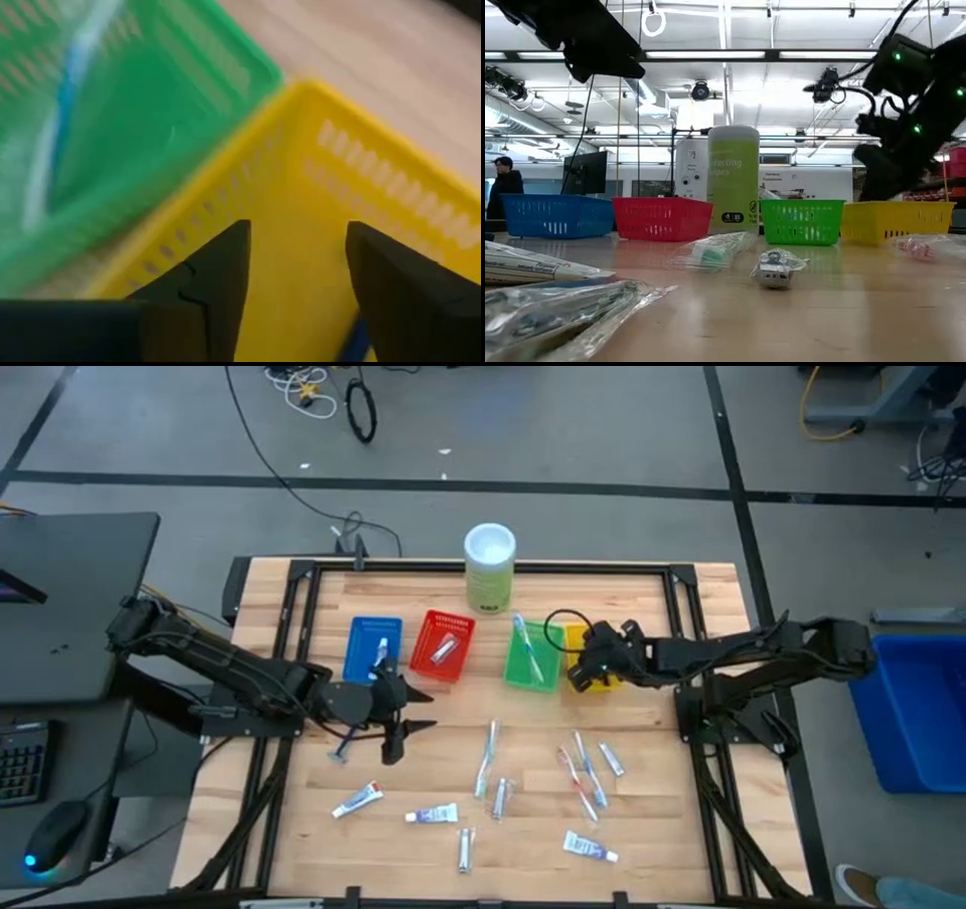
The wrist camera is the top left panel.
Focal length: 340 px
Relative to the gripper, the yellow tray at (382, 195) is on the right.
The forward distance from the fingertips along the approach axis to the yellow tray at (382, 195) is 40 millimetres.
